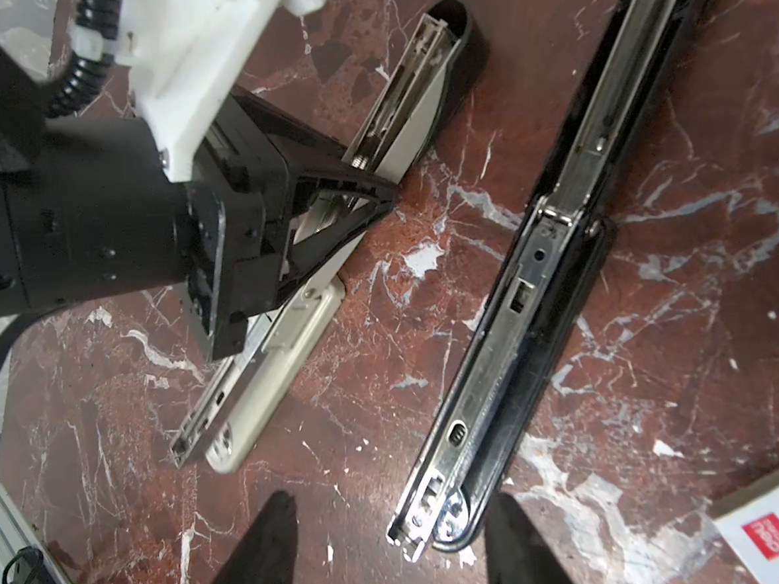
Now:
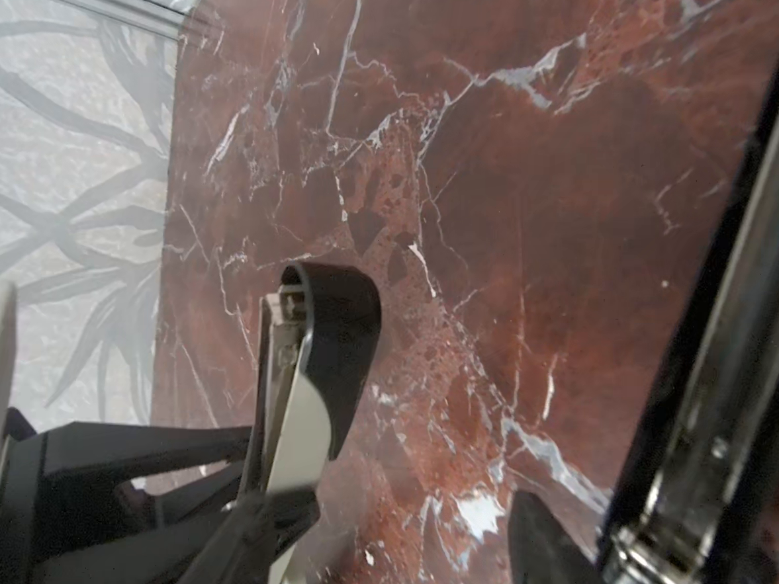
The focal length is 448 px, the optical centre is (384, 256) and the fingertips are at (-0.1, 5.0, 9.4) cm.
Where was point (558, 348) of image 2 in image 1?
[496, 127]
